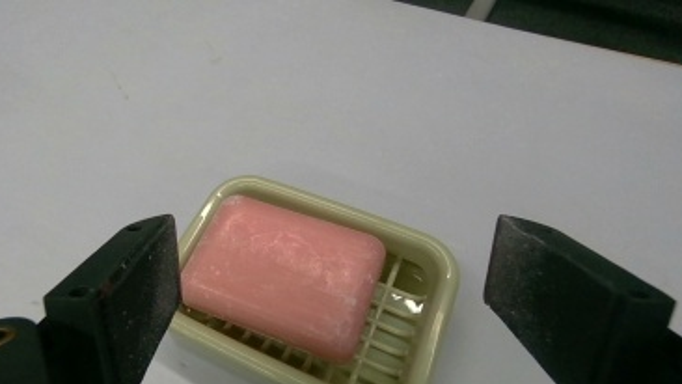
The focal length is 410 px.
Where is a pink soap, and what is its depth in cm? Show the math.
Pixel: (282, 271)
Edges: (196, 246), (368, 303)
Size in the image = sqrt((368 - 196)**2 + (303 - 246)**2) = 181 px
True size ~ 7.4 cm
Depth = focal length * true size / size in the image = 410 * 7.4 / 181 = 16.8 cm
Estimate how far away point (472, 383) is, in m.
0.178
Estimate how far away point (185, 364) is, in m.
0.190
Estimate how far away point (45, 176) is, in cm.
25.6
